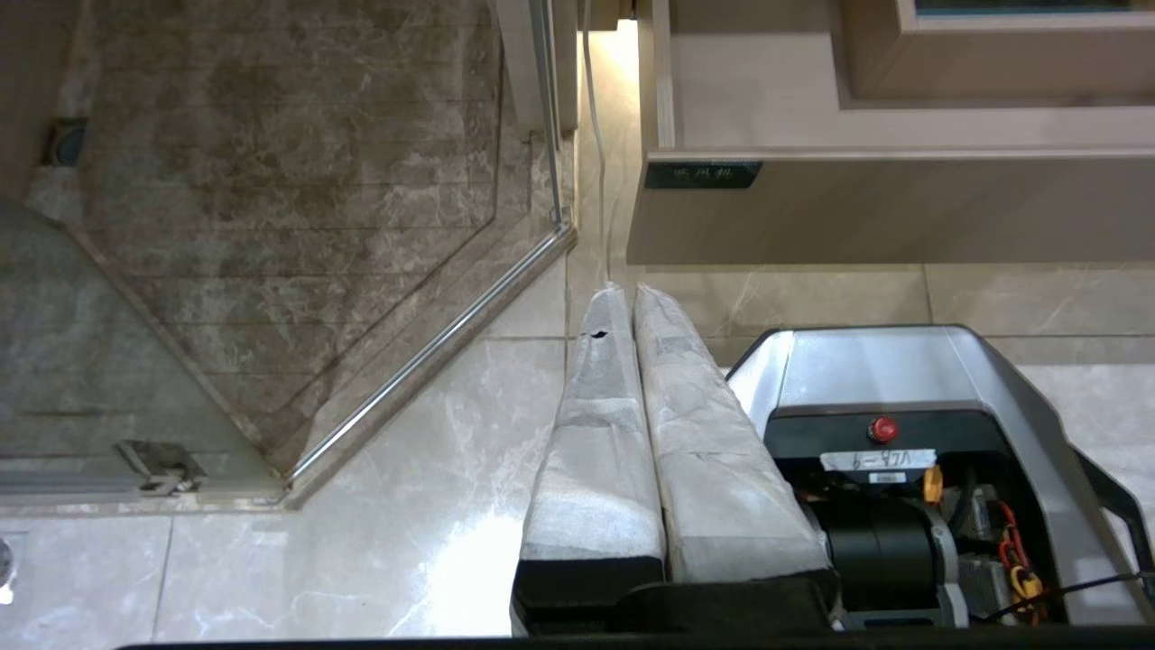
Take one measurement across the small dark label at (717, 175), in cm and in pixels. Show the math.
Physical size ~ 9.7 cm
Edges: (646, 175), (757, 175)
Size in the image = 757 - 646 = 111 px
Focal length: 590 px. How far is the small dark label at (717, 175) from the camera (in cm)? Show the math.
Distance = focal length * physical size / size in the image = 590 * 9.7 / 111 = 51.6 cm
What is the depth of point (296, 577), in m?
0.832
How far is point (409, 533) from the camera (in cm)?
84.8
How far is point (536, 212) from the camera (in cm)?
94.8
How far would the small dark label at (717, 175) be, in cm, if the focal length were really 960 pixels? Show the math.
Distance = focal length * physical size / size in the image = 960 * 9.7 / 111 = 83.9 cm
